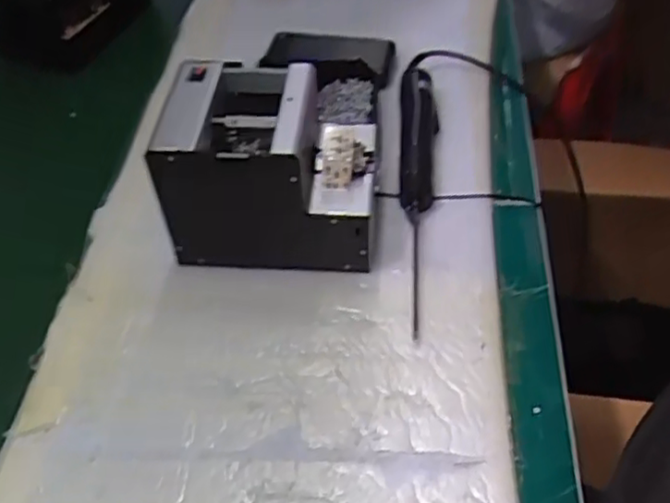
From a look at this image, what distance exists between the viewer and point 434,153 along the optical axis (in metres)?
0.70

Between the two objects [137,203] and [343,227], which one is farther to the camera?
[137,203]

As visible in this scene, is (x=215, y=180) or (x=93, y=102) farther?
(x=93, y=102)

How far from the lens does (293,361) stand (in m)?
0.54

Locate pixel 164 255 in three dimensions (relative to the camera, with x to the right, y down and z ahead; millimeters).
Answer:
(-159, 4, 631)

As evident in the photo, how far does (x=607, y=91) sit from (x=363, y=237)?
3.349 ft

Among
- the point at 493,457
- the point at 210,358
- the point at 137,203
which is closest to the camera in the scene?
the point at 493,457

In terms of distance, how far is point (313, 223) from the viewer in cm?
57.3

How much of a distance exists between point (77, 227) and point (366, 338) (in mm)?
1026

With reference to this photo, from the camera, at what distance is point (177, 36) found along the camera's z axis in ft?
2.94

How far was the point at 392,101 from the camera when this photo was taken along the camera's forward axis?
758 mm

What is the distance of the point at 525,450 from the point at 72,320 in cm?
39.7

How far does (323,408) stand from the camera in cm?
53.1

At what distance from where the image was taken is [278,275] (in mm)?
621

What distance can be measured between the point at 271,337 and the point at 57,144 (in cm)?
77.5

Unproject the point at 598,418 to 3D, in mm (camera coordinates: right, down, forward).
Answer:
(332, 210, 853)

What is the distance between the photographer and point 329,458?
50.5 centimetres

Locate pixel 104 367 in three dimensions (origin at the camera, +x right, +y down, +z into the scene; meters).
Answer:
(-0.192, 0.097, 0.564)

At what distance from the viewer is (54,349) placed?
0.58m

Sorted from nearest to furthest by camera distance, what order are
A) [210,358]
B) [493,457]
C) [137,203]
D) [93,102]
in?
[493,457]
[210,358]
[137,203]
[93,102]

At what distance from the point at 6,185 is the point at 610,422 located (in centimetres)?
107.6

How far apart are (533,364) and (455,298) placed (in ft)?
0.28
